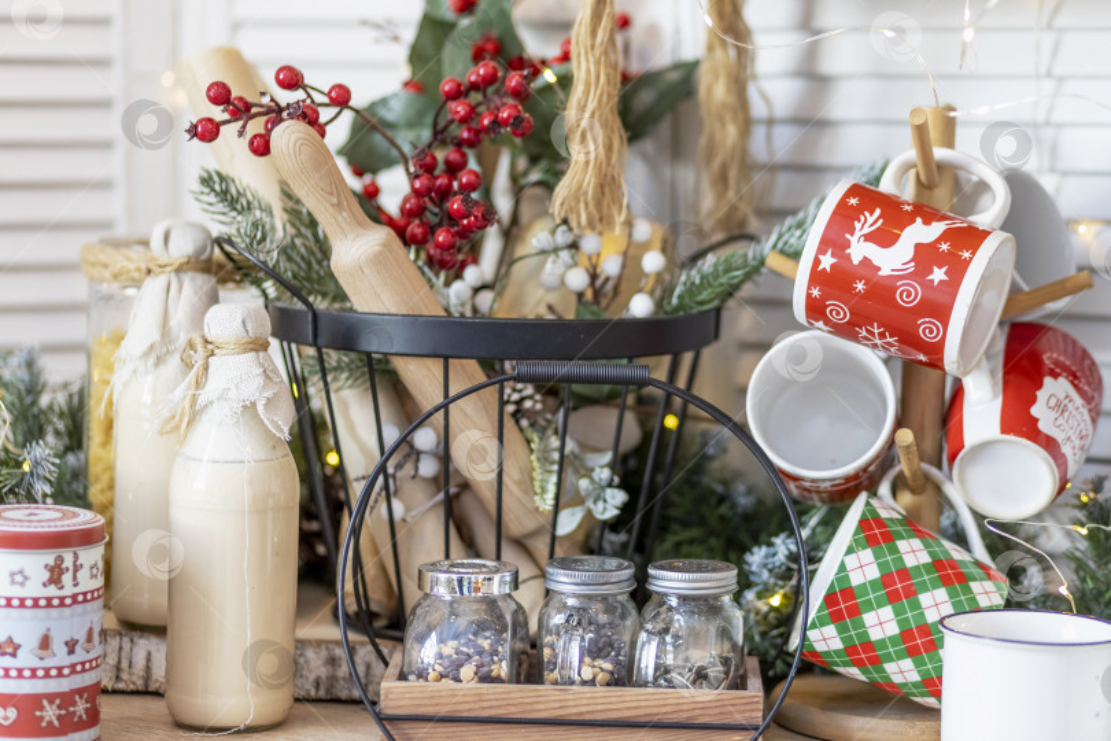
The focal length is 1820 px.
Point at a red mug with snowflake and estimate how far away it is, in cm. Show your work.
Position in the image: (907, 269)
Edge pixels: (800, 264), (1011, 275)
Apparent span = sqrt((1011 - 800)^2 + (275 - 264)^2) = 211 px
Physical span ≈ 10.9 cm
Distance from the camera = focal length * physical span / apparent span = 1820 * 10.9 / 211 = 94.0 cm
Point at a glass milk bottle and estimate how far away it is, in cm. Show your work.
Position in the image: (232, 535)
Edge pixels: (224, 729), (240, 305)
Apparent span = sqrt((240 - 224)^2 + (729 - 305)^2) = 424 px
Physical span ≈ 22.2 cm
Distance from the camera = focal length * physical span / apparent span = 1820 * 22.2 / 424 = 95.3 cm
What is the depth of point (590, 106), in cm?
104.3
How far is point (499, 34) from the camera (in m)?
1.182
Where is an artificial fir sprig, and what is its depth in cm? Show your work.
Position in the image: (748, 260)
Edge pixels: (665, 312), (885, 166)
Apparent span = sqrt((885 - 665)^2 + (312 - 166)^2) = 264 px
Physical span ≈ 15.2 cm
Distance from the camera = focal length * physical span / apparent span = 1820 * 15.2 / 264 = 104.8 cm
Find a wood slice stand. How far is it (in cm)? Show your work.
Position in the image: (310, 653)
Edge pixels: (104, 656), (395, 645)
Apparent span = sqrt((395 - 104)^2 + (656 - 645)^2) = 291 px
Physical span ≈ 16.5 cm
Distance from the camera = focal length * physical span / apparent span = 1820 * 16.5 / 291 = 103.2 cm
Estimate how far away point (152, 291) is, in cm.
101.4
